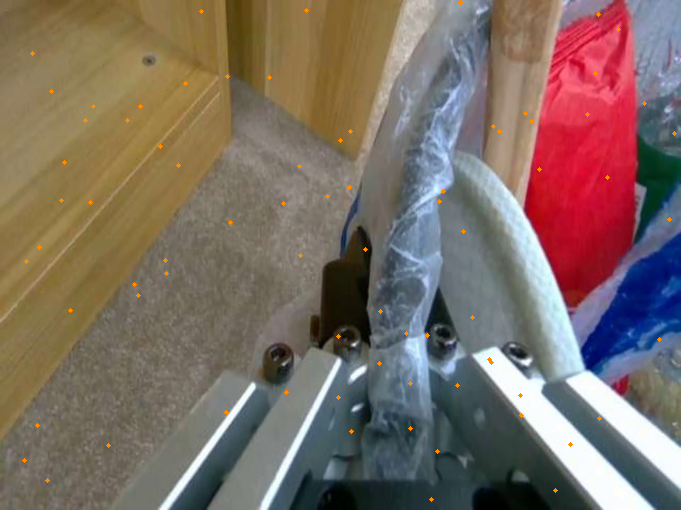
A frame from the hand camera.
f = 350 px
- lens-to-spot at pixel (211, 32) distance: 368 millimeters
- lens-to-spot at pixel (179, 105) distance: 367 millimeters
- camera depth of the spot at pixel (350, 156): 514 millimeters
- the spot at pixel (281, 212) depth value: 453 millimeters
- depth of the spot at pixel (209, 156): 439 millimeters
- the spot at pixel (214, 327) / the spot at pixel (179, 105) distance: 184 millimeters
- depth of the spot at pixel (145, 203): 357 millimeters
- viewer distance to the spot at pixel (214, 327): 375 millimeters
